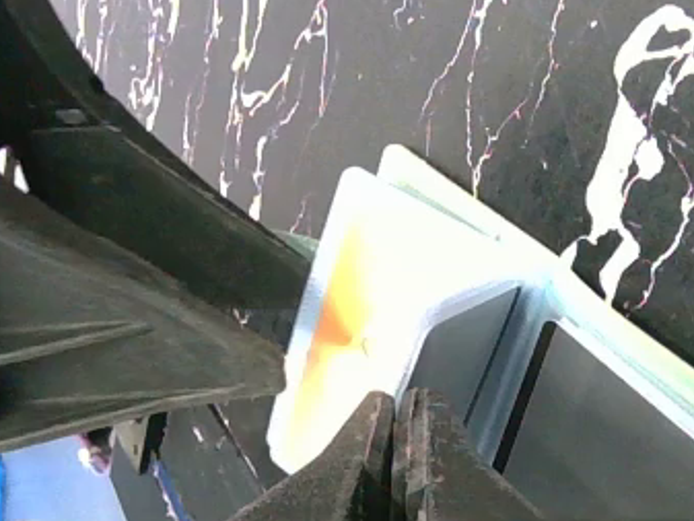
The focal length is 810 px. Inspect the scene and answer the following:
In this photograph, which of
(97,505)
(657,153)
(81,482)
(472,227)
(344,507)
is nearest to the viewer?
(344,507)

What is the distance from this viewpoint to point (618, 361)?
167 mm

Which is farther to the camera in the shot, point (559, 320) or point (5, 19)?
point (5, 19)

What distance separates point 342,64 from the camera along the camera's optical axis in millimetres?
275

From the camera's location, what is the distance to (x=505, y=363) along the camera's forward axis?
0.641ft

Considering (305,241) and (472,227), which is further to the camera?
(305,241)

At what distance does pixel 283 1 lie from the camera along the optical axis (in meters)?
0.313

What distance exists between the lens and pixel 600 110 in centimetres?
17.9

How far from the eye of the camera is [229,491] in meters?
0.353

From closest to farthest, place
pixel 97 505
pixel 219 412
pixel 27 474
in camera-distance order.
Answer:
pixel 219 412 < pixel 97 505 < pixel 27 474

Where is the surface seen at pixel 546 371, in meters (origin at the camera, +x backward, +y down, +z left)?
(-0.185, 0.026, -0.047)

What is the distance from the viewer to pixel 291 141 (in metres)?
0.306

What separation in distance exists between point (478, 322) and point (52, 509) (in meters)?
0.540

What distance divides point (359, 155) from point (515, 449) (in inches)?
4.48

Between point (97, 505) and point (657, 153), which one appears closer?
point (657, 153)

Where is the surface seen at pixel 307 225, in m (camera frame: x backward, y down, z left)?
(-0.294, -0.012, 0.013)

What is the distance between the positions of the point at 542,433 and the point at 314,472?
0.330ft

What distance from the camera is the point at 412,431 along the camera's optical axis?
0.383ft

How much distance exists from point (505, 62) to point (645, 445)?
0.102m

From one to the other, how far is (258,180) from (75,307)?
0.144 metres

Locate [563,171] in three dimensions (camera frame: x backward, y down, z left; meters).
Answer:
(-0.188, -0.021, -0.051)

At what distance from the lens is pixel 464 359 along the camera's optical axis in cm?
19.0
